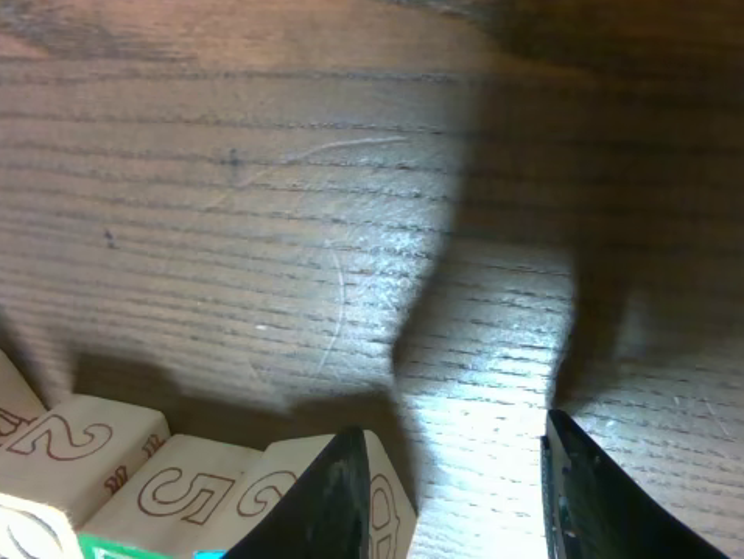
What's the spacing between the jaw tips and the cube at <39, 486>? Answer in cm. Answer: 8.5 centimeters
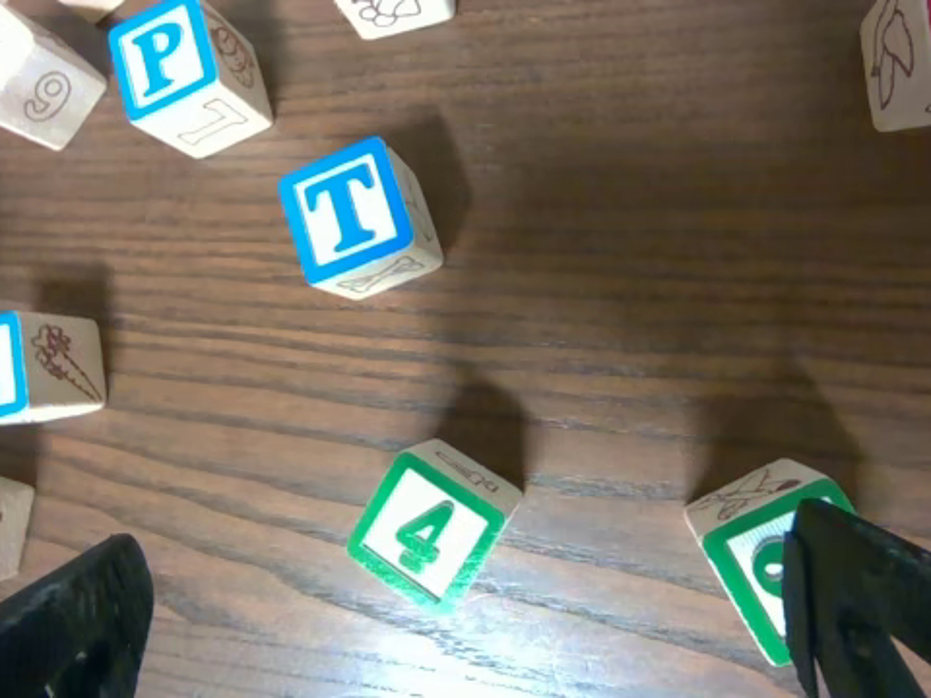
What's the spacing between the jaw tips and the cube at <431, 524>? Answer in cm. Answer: 5.3 centimeters
